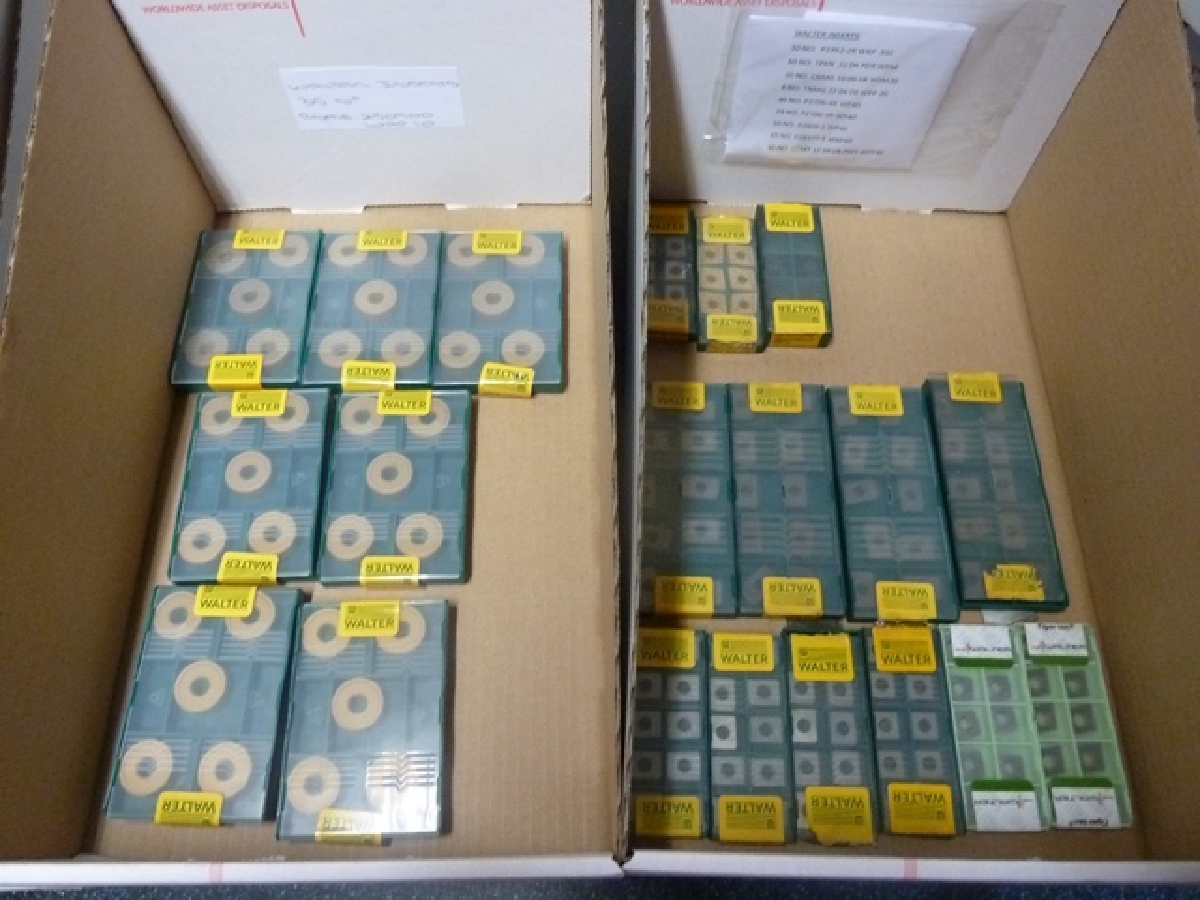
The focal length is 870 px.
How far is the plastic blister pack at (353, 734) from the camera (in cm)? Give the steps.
Edges: (335, 602), (335, 834)
Real span: about 11.5 cm
Apparent span = 834 - 602 = 232 px
Distance from the camera = focal length * real span / apparent span = 870 * 11.5 / 232 = 43.1 cm
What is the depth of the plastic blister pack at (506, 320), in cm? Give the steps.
Edges: (535, 230), (536, 391)
Real span: about 9.8 cm
Apparent span = sqrt((536 - 535)^2 + (391 - 230)^2) = 161 px
Distance from the camera = focal length * real span / apparent span = 870 * 9.8 / 161 = 53.0 cm
